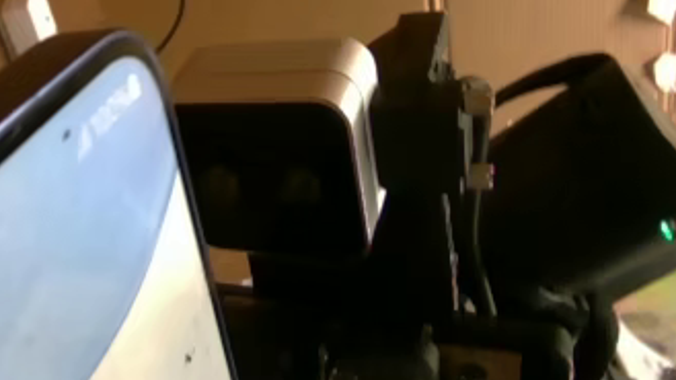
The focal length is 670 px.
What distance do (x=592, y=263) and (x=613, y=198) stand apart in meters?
0.020

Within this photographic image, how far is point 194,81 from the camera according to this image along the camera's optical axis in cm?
13.9

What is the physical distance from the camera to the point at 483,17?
0.948 m

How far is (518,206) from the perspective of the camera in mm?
211

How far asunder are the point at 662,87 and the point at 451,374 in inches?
38.64

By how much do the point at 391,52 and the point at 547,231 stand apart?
0.090m

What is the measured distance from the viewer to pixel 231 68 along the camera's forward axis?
0.139 metres

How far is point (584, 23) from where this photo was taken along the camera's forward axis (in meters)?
0.973

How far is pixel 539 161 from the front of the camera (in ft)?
0.689

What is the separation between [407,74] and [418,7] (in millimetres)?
825

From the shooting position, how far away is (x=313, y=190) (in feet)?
0.449

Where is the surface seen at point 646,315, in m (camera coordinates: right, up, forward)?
(0.494, -0.207, 1.191)

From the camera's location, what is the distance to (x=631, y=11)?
38.43 inches

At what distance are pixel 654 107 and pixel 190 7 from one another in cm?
76.5

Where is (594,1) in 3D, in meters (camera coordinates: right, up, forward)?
(0.328, 0.247, 0.963)

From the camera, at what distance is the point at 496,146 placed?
22.2 centimetres

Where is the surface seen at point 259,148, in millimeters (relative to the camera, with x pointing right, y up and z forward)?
(-16, 8, 133)
